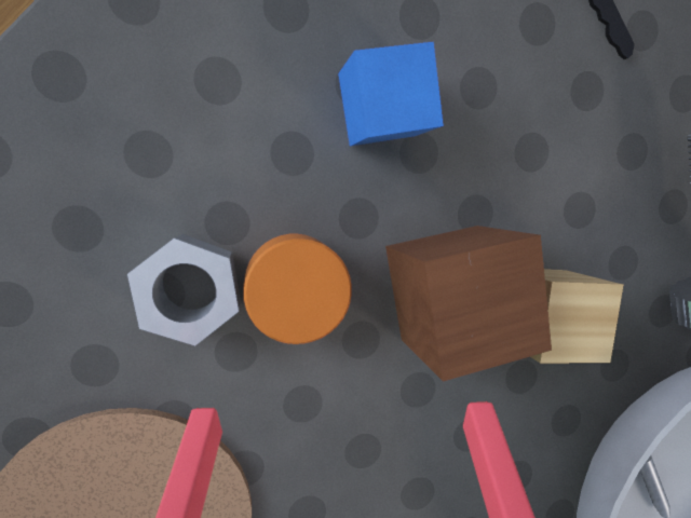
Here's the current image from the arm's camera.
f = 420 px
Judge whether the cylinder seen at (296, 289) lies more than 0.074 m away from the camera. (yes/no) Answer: yes
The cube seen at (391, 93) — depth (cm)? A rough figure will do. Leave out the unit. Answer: 14
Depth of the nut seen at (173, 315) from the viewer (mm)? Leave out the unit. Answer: 146
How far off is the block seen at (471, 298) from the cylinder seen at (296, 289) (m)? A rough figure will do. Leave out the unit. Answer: 0.06
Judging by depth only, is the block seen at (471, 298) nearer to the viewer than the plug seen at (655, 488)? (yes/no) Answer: yes
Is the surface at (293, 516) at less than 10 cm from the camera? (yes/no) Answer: no
